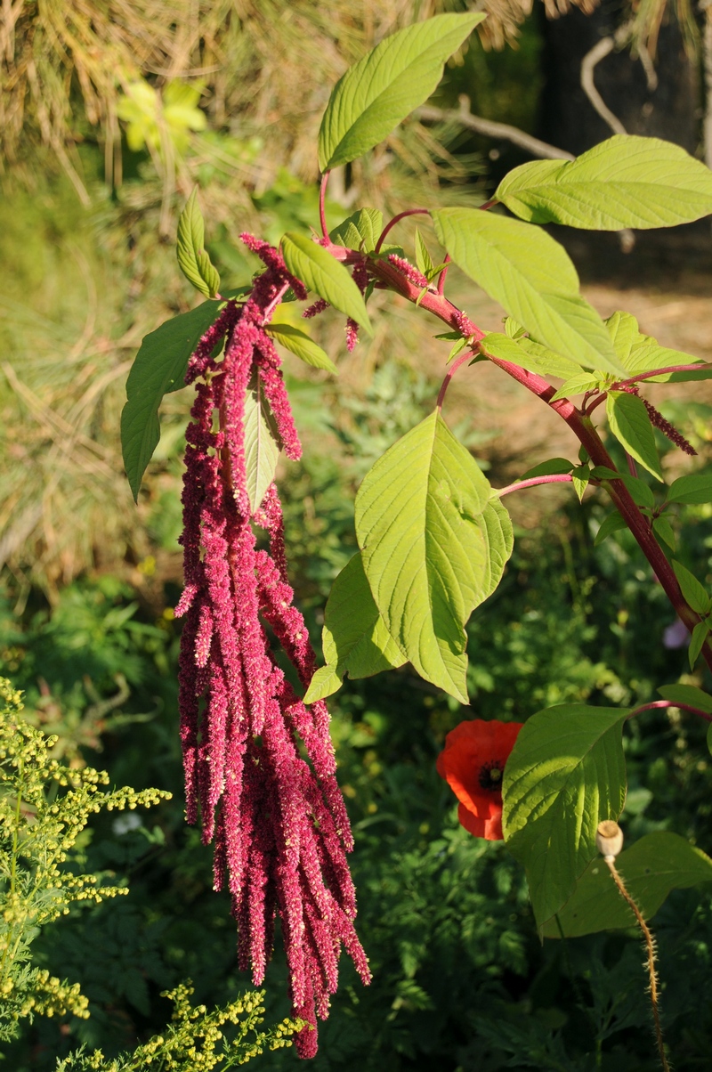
In the real world, how wide is the green leaf seen at (x=431, y=548)? (Unit: inches) Reply in plain English.
The real-world width of the green leaf seen at (x=431, y=548) is close to 2.6 in.
The red poppy flower seen at (x=478, y=772) — real length? (Unit: inches) Reply in plain English.
At its longest, the red poppy flower seen at (x=478, y=772) measures roughly 2.8 in.
I'm curious how wide the shaded leaf seen at (x=561, y=795) is. (Unit: inches) Reply in plain English.
The real width of the shaded leaf seen at (x=561, y=795) is roughly 2.4 in.
Let me know the length of the drooping magenta flower tassel seen at (x=246, y=678). (Unit: inches) Reply in plain English.
The maximum extent of the drooping magenta flower tassel seen at (x=246, y=678) is roughly 15.0 in.
how long the green leaf seen at (x=431, y=548) is? (Unit: inches) Reply in plain English.
End to end, the green leaf seen at (x=431, y=548) spans about 4.7 in.
Need the closer of the green leaf seen at (x=431, y=548) and the shaded leaf seen at (x=561, y=795) to the camera. Reply in plain English.
Between the green leaf seen at (x=431, y=548) and the shaded leaf seen at (x=561, y=795), the one closer to the camera is the green leaf.
